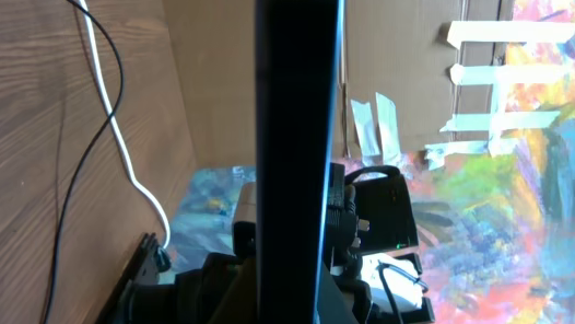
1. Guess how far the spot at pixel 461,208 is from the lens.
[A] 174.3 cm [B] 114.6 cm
[B] 114.6 cm
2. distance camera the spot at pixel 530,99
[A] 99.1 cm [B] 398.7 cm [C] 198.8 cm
[A] 99.1 cm
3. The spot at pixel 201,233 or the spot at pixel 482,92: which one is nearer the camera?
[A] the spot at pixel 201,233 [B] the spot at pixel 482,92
[B] the spot at pixel 482,92
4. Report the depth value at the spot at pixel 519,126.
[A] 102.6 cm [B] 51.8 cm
[A] 102.6 cm
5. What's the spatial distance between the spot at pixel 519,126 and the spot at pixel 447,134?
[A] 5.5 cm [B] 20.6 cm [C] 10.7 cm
[B] 20.6 cm
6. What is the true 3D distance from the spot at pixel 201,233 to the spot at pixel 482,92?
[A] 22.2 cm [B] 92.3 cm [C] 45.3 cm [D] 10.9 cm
[B] 92.3 cm
